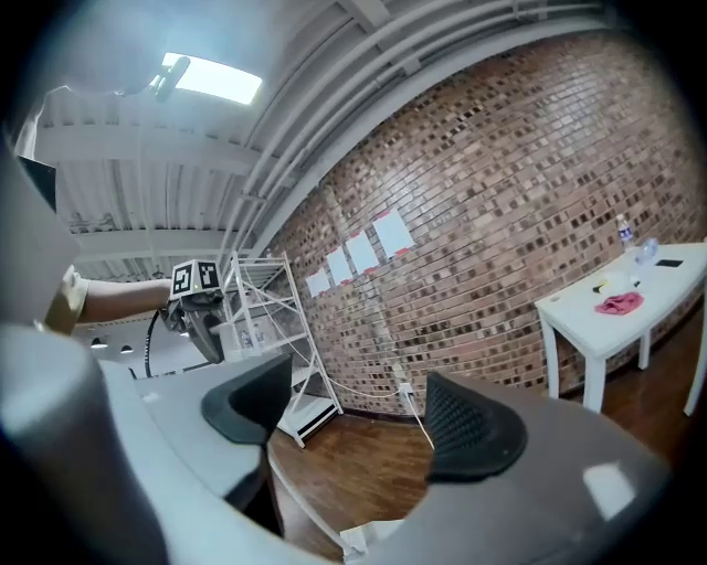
The distance from the camera to point 366,388 is 1.37 metres.
In camera coordinates, point 270,224 has a depth of 2.18 metres.
Relative to the camera, point 370,246 sits at a depth of 1.24 metres.
From the lens, point 344,291 is about 1.43 metres away.
